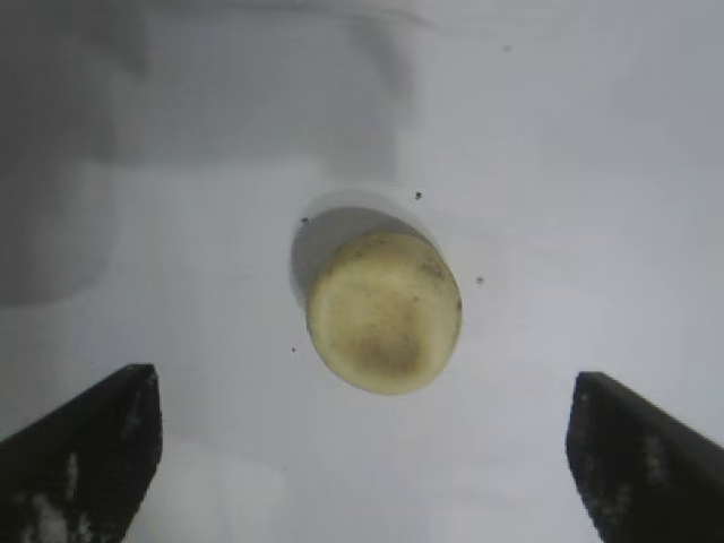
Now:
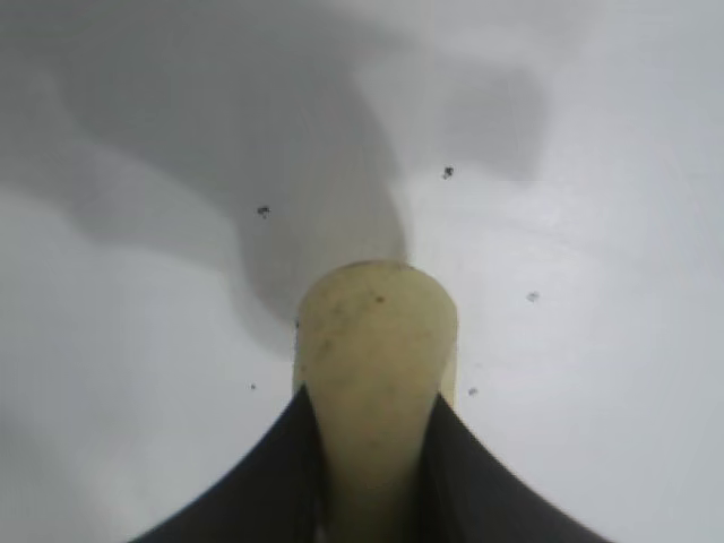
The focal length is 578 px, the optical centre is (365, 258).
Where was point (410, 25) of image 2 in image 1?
[387, 116]
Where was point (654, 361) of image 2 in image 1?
[557, 327]
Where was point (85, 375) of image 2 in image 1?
[183, 339]
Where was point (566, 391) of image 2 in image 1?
[501, 351]
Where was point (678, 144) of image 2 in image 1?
[548, 181]
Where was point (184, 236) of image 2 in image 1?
[254, 242]
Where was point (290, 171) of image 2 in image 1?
[319, 200]
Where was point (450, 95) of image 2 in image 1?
[412, 154]
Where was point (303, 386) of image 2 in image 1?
on the gripper
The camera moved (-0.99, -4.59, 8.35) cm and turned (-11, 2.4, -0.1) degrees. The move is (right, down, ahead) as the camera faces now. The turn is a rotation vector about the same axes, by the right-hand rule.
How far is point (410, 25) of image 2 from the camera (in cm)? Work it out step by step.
Match in image 1: (387, 116)
Lens distortion: small
Corrected for the turn = (387, 116) rotated by (11, -2.4, 0.1) degrees = (364, -9)
Parallax in x = 364 - 410 = -46 px
Pixels from centre = 364 - 365 = -1 px
Depth = (focal length * move right - pixels from centre * move ahead) / parallax = (578 * (-0.99) - (-1) * 8.35) / (-46) = (-572.22 - (-8.35)) / (-46) = -563.87 / (-46) = 12.3 cm
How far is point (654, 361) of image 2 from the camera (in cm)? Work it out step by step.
Match in image 1: (557, 327)
Lens distortion: small
Corrected for the turn = (557, 327) rotated by (11, -2.4, 0.1) degrees = (530, 216)
Parallax in y = 216 - 361 = -145 px
Pixels from centre = 216 - 258 = -42 px
Depth = (focal length * move down - pixels from centre * move ahead) / parallax = (578 * (-4.59) - (-42) * 8.35) / (-145) = (-2653.02 - (-350.7)) / (-145) = -2302.32 / (-145) = 15.9 cm
